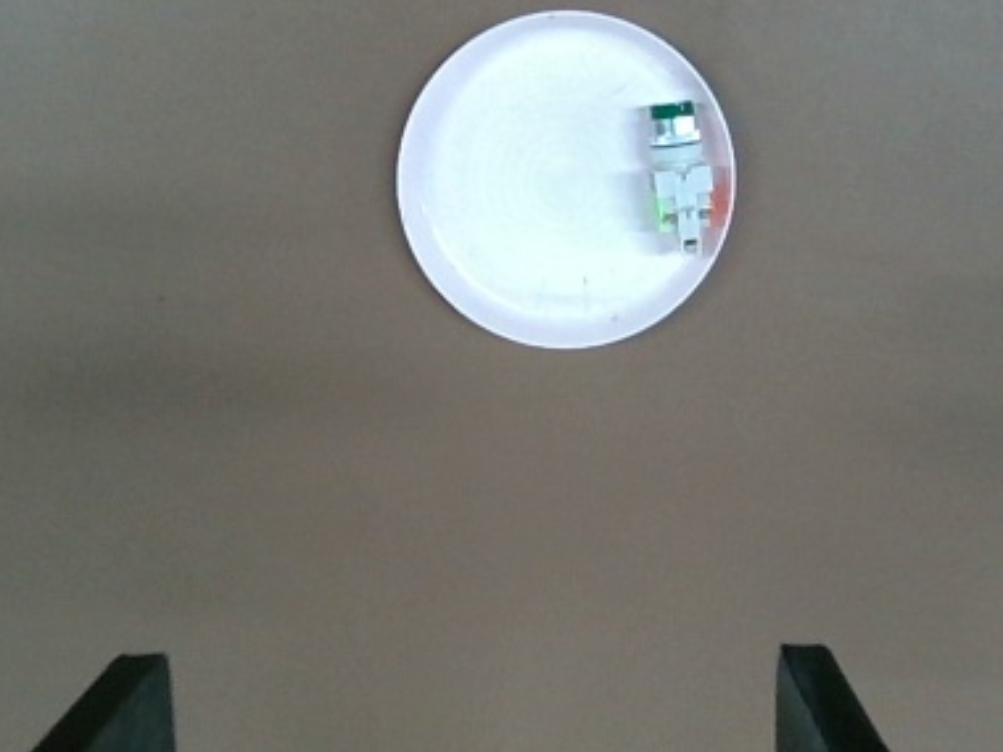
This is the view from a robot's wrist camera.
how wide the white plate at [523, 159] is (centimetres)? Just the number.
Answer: 18.7
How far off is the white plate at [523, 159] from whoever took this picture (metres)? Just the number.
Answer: 0.570
